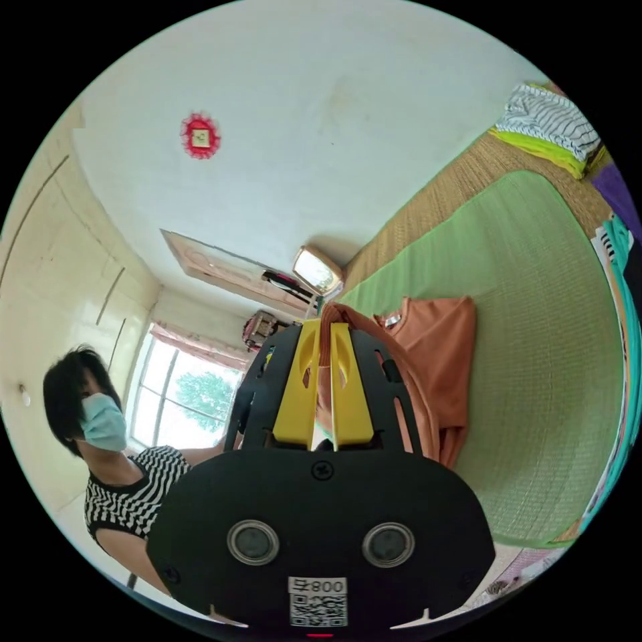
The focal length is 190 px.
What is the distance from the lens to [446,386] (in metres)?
0.296

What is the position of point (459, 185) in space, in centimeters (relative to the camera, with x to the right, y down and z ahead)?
(44.7, -46.2, 41.6)

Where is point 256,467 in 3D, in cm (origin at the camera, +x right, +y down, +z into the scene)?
(-2.0, 4.2, 4.4)

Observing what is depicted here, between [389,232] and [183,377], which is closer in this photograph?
[389,232]

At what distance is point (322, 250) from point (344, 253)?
0.504ft

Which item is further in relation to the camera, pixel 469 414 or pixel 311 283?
pixel 311 283

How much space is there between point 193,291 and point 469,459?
3.627 meters

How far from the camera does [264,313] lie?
9.026ft

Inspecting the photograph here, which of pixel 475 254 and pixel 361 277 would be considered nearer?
pixel 475 254

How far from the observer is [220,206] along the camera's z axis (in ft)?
3.221

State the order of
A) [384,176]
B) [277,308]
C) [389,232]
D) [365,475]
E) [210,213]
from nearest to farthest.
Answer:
[365,475] < [384,176] < [389,232] < [210,213] < [277,308]

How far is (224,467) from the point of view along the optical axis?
4.2 cm

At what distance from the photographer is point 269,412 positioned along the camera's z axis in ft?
0.214

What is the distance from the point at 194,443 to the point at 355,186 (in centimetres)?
455.8

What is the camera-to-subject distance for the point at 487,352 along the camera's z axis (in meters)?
0.264

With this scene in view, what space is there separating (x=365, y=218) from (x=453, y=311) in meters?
0.765

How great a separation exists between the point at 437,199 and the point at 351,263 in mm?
731

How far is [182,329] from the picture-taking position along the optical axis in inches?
113.17

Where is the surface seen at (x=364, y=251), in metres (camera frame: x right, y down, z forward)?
(0.237, -0.438, 1.041)

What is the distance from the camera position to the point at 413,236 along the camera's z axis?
61.7 cm

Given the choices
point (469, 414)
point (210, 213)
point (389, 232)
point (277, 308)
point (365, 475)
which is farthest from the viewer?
point (277, 308)

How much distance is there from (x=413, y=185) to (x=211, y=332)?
3.551 metres

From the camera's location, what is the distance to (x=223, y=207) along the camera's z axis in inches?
39.05
